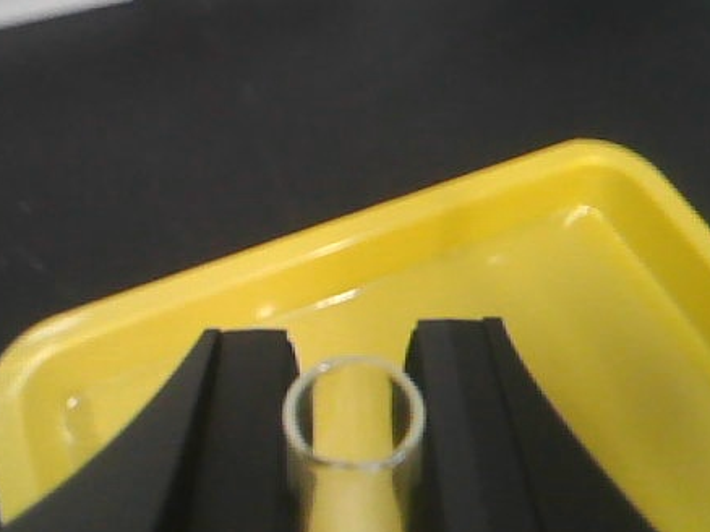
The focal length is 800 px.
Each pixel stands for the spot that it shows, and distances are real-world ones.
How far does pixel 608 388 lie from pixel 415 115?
18.5 centimetres

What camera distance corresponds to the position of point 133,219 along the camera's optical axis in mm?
409

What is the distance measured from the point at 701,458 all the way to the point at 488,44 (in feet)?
0.898

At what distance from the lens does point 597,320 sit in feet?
1.328

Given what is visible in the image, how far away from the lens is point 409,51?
49.8 centimetres

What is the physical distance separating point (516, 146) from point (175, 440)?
1.318 feet

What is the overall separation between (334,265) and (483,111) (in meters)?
0.159

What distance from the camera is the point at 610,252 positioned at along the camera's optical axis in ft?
1.402

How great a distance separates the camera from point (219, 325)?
0.371m

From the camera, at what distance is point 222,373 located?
4.07 inches

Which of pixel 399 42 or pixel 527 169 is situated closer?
pixel 527 169

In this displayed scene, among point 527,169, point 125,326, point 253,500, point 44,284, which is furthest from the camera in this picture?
point 527,169

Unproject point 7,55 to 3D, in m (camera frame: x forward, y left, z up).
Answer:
(0.461, 0.204, 0.123)

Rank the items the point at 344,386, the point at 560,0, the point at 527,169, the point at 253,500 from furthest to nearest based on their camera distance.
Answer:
1. the point at 560,0
2. the point at 527,169
3. the point at 344,386
4. the point at 253,500

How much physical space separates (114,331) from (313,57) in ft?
0.734

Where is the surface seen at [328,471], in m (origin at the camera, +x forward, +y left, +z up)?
(0.096, 0.003, -0.024)

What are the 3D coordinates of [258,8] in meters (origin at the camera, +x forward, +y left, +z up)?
(0.505, 0.062, 0.166)

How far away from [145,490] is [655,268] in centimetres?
38.2

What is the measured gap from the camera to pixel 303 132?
0.452 metres

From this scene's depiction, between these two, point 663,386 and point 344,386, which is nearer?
point 344,386

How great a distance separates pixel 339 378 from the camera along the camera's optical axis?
0.357 ft

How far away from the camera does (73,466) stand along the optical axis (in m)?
0.338

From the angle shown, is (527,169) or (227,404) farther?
(527,169)
